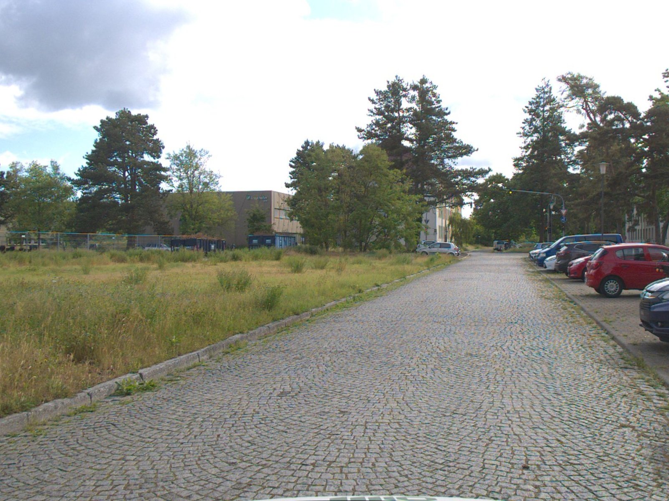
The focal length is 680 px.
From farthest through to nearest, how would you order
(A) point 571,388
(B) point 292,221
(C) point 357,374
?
(B) point 292,221, (C) point 357,374, (A) point 571,388

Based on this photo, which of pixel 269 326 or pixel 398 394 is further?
pixel 269 326

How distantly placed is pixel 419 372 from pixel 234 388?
218 cm

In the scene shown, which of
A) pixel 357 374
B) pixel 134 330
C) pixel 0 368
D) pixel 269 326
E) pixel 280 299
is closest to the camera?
pixel 0 368

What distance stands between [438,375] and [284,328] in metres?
5.48

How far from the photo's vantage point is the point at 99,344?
8.55m

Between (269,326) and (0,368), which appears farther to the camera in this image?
(269,326)

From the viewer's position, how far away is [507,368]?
8.25 m

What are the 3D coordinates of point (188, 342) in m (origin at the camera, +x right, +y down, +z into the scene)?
(-2.10, 1.26, 9.77)

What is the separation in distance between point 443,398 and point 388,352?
252 centimetres

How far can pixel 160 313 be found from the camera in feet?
33.7

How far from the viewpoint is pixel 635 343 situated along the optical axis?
34.5 feet

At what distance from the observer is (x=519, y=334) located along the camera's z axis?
11141 mm

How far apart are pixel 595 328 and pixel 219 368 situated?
7.53m

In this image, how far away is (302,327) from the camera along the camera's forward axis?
13119 mm

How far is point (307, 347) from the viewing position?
1000cm

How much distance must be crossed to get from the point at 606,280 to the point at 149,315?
45.9 ft

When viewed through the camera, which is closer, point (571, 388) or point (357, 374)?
point (571, 388)

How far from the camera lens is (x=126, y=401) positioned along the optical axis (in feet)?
23.1

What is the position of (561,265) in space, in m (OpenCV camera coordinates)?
(9.97, 0.65, 29.51)

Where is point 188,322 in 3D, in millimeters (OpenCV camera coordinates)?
(-2370, 1113, 11013)

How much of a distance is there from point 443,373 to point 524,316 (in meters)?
6.19

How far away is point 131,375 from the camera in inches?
313
